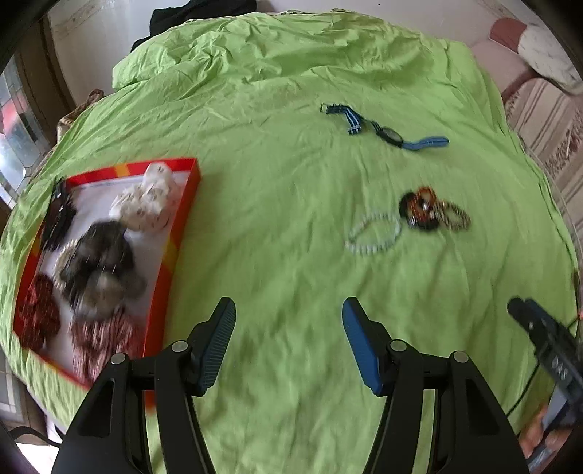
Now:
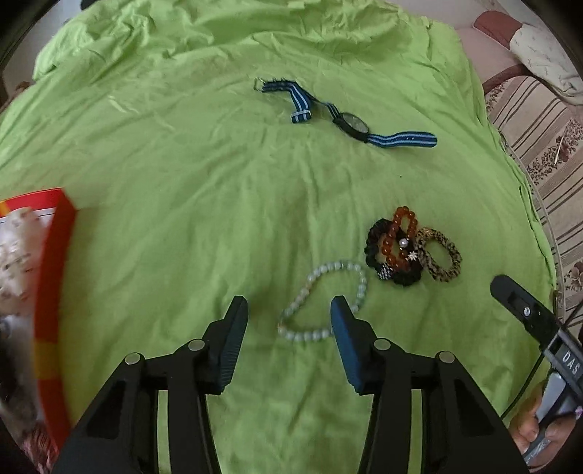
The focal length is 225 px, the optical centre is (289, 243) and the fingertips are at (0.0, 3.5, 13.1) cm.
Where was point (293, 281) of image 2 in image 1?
[354, 218]
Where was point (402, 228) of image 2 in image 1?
[425, 199]
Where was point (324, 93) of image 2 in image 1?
[369, 113]
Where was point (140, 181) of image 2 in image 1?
[253, 161]
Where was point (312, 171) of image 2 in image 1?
[364, 163]
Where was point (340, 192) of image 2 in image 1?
[382, 176]
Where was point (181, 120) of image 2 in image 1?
[274, 128]
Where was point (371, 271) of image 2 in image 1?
[403, 220]
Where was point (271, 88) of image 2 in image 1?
[332, 111]
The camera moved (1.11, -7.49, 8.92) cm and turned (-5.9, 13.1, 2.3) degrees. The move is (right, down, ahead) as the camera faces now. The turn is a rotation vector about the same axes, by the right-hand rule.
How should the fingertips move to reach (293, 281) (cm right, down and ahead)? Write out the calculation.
Match in image 1: (354, 218)
Lens distortion: small
With the camera's turn undone = (354, 218) rotated by (5.9, -13.1, -2.3) degrees = (300, 194)
Disparity in y = 194 - 281 = -87 px
Pixels from centre = 194 - 243 = -49 px
Depth = (focal length * move down - pixels from centre * move ahead) / disparity = (225 * (-7.49) - (-49) * 8.92) / (-87) = (-1685.25 - (-437.08)) / (-87) = -1248.17 / (-87) = 14.3 cm
Right of the camera = (x - centre x) * depth / focal length = (293 - 289) * 14.3 / 225 = 0.3 cm
Down from the camera = (y - centre y) * depth / focal length = (281 - 243) * 14.3 / 225 = 2.4 cm
Offset = (right, down, depth) - fingertips = (0.3, 2.4, 14.3) - (0.0, 3.5, 13.1) = (0.3, -1.1, 1.2) cm
Between the fingers? no
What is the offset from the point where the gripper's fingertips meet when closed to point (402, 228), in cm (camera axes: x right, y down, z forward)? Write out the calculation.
Match in image 1: (425, 199)
Lens distortion: too large to triangulate
Depth by eye ≈ 17.8 cm
Right of the camera ≈ 9.8 cm
Down from the camera ≈ -1.3 cm
Offset = (right, down, depth) - fingertips = (9.8, -1.3, 17.8) - (0.0, 3.5, 13.1) = (9.8, -4.8, 4.7) cm
Between the fingers? no
